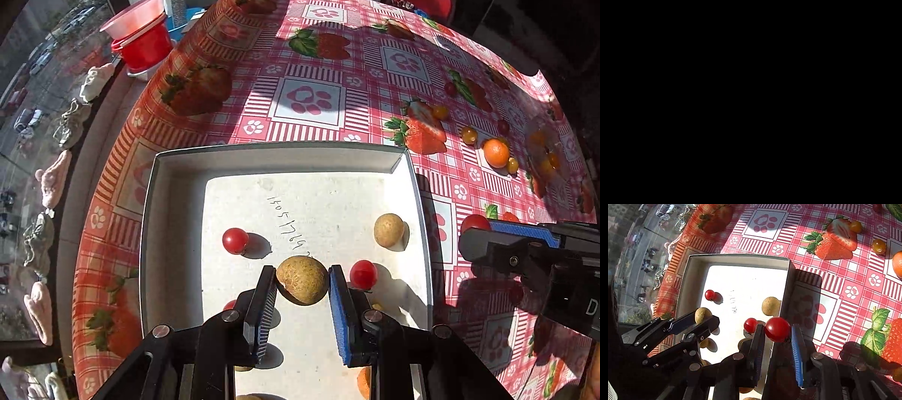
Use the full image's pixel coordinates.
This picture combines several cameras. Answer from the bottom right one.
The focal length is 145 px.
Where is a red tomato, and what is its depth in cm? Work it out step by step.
Pixel: (777, 328)
Edge pixels: (772, 340), (783, 318)
Span in the image = sqrt((783 - 772)**2 + (340 - 318)**2) = 25 px
Actual span ~ 2.1 cm
Distance = focal length * actual span / span in the image = 145 * 2.1 / 25 = 12.2 cm
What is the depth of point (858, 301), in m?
0.17
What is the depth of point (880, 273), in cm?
16.9
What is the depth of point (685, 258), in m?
0.27
